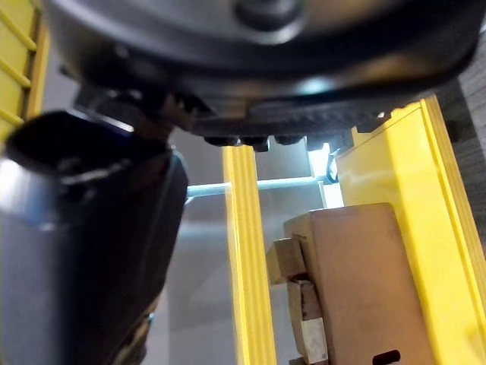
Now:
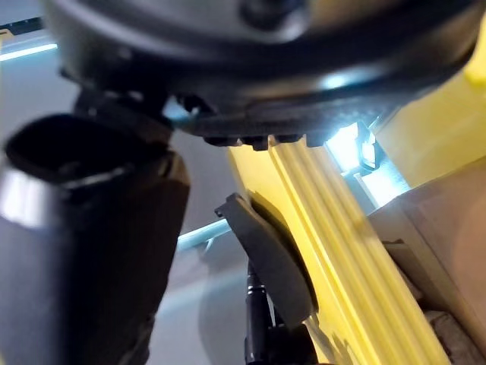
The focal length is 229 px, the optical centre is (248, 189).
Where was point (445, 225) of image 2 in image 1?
[328, 234]
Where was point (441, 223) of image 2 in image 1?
[327, 232]
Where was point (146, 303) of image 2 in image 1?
on the gripper
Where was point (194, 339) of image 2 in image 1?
hidden
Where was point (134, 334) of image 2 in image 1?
on the gripper
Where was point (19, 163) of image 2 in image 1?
on the gripper
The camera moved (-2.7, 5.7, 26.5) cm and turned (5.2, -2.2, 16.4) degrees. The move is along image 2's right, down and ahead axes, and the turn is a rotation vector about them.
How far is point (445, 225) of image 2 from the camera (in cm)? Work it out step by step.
Match in image 1: (328, 234)
Lens distortion: small
With the camera's turn undone = (328, 234) rotated by (-5.2, 2.2, -16.4) degrees = (352, 230)
Disparity in x = 352 - 445 = -93 px
Pixels from centre = 352 - 248 = 104 px
Depth = (focal length * move right - pixels from centre * move ahead) / disparity = (229 * (-2.7) - 104 * 26.5) / (-93) = (-618.3 - 2756) / (-93) = -3374.3 / (-93) = 36.3 cm
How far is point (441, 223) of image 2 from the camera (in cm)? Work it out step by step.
Match in image 1: (327, 232)
Lens distortion: small
With the camera's turn undone = (327, 232) rotated by (-5.2, 2.2, -16.4) degrees = (351, 228)
Disparity in x = 351 - 441 = -90 px
Pixels from centre = 351 - 248 = 103 px
Depth = (focal length * move right - pixels from centre * move ahead) / disparity = (229 * (-2.7) - 103 * 26.5) / (-90) = (-618.3 - 2729.5) / (-90) = -3347.8 / (-90) = 37.2 cm
